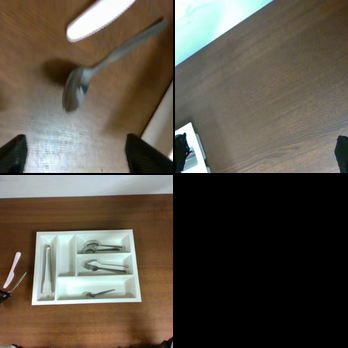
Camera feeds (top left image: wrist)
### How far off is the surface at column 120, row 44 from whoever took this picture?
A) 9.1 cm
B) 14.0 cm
B

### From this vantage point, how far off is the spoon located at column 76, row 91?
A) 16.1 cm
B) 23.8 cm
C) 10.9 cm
C

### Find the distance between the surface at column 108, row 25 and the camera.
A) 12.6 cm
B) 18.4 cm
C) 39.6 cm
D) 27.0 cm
A

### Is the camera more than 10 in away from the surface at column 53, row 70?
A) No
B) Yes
A

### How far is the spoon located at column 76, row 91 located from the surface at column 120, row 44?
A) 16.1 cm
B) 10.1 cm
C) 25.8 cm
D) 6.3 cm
D

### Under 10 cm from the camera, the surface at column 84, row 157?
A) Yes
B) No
B

